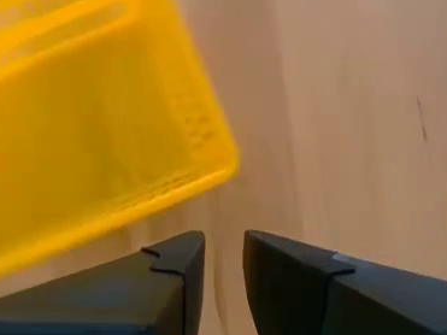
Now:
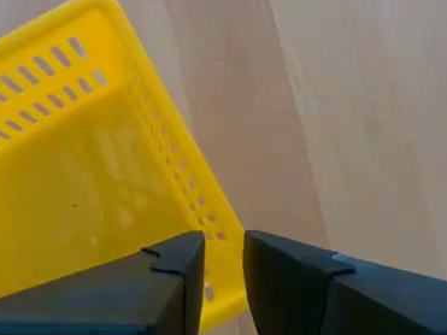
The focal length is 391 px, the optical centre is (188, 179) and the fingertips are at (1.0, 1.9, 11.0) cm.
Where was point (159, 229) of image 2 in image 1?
[162, 154]
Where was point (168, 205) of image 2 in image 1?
[171, 132]
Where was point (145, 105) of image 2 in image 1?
[162, 39]
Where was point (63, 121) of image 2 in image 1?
[86, 43]
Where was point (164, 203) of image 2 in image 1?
[169, 130]
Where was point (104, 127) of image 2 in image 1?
[122, 54]
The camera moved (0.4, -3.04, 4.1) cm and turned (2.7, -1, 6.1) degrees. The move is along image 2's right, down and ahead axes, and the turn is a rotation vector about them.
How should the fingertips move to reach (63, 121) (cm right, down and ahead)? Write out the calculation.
Same point in image 1: (86, 43)
Lens distortion: small
With the camera's turn undone = (86, 43) rotated by (-2.7, 1, -6.1) degrees = (82, 75)
Disparity in y = 75 − 121 = -46 px
Pixels from centre = 75 − 179 = -104 px
Depth = (focal length × move down − pixels from centre × move ahead) ÷ disparity = (391 × (-3.04) − (-104) × 4.1) ÷ (-46) = (-1188.64 − (-426.4)) ÷ (-46) = -762.24 ÷ (-46) = 16.6 cm
Right of the camera = (x − centre x) × depth ÷ focal length = (63 − 188) × 16.6 ÷ 391 = -5.3 cm
Down from the camera = (y − centre y) × depth ÷ focal length = (121 − 179) × 16.6 ÷ 391 = -2.5 cm
Offset = (right, down, depth) − fingertips = (-5.3, -2.5, 16.6) − (1.0, 1.9, 11.0) = (-6.3, -4.4, 5.6) cm
Would closing now pinch that exact spot? no
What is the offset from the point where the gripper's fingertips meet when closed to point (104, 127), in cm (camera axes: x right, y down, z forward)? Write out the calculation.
Same point in image 1: (122, 54)
Lens distortion: small
With the camera's turn undone = (122, 54) rotated by (-2.7, 1, -6.1) degrees = (118, 82)
Disparity in y = 82 − 127 = -45 px
Pixels from centre = 82 − 179 = -97 px
Depth = (focal length × move down − pixels from centre × move ahead) ÷ disparity = (391 × (-3.04) − (-97) × 4.1) ÷ (-45) = (-1188.64 − (-397.7)) ÷ (-45) = -790.94 ÷ (-45) = 17.6 cm
Right of the camera = (x − centre x) × depth ÷ focal length = (104 − 188) × 17.6 ÷ 391 = -3.8 cm
Down from the camera = (y − centre y) × depth ÷ focal length = (127 − 179) × 17.6 ÷ 391 = -2.3 cm
Offset = (right, down, depth) − fingertips = (-3.8, -2.3, 17.6) − (1.0, 1.9, 11.0) = (-4.8, -4.2, 6.6) cm
Would closing now pinch that exact spot? no
